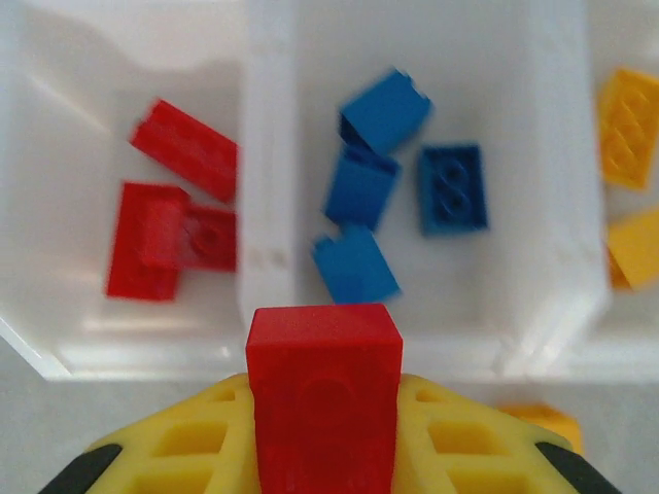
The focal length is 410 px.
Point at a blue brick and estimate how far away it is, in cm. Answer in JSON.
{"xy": [387, 112], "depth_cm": 21.2}
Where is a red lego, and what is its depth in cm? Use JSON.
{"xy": [323, 364], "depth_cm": 8.0}
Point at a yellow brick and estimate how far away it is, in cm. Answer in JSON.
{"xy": [628, 105], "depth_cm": 21.8}
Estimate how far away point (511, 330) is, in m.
0.189
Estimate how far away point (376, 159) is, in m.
0.209
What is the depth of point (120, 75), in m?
0.227
